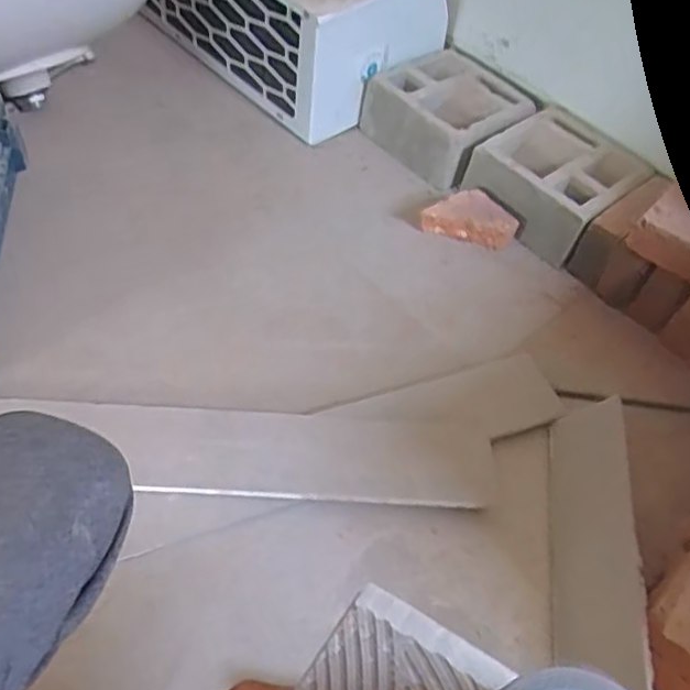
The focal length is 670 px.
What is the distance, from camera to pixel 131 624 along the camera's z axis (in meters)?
0.616

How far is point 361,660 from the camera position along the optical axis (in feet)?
1.141

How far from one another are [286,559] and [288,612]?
0.160 ft

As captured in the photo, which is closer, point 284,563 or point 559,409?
point 284,563

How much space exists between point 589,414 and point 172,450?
46.0 cm

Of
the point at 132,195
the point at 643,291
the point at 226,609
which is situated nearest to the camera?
the point at 226,609

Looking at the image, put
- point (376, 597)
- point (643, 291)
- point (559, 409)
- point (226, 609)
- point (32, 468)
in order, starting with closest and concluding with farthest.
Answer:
point (376, 597)
point (32, 468)
point (226, 609)
point (559, 409)
point (643, 291)

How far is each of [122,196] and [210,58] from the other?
1.168 feet

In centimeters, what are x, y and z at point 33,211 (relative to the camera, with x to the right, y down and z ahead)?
(-44.4, -19.0, 94.9)

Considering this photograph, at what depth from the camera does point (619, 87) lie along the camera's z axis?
2059 mm

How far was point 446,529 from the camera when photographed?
70.9cm

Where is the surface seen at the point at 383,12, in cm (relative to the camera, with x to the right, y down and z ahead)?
(5.9, -50.9, 102.5)

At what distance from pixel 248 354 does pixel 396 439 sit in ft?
0.673

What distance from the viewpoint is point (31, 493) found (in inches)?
14.74

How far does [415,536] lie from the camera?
27.68 inches

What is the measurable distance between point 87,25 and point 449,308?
2.057 feet

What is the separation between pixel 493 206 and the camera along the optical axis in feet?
3.222

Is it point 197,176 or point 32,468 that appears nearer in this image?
point 32,468

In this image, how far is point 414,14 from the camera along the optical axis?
107.1 centimetres

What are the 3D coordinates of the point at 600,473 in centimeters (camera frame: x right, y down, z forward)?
(26.6, 13.4, 70.9)

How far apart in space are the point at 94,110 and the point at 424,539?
81.5cm

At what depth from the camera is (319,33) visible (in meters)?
0.969

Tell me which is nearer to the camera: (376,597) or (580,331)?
(376,597)
